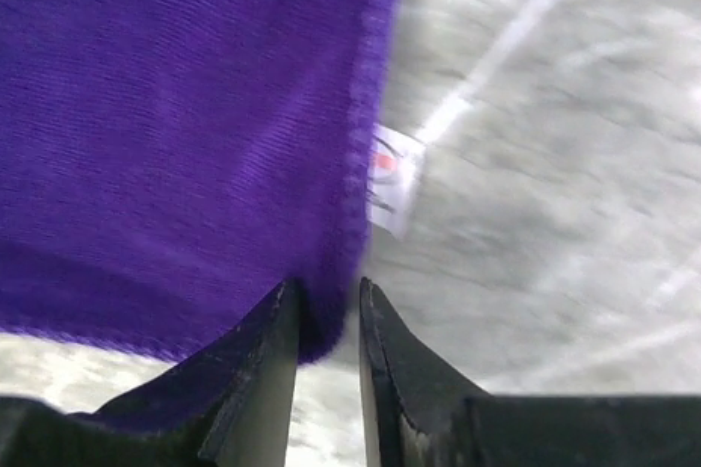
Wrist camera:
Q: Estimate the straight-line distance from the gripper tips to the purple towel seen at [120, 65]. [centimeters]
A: approx. 7.2 cm
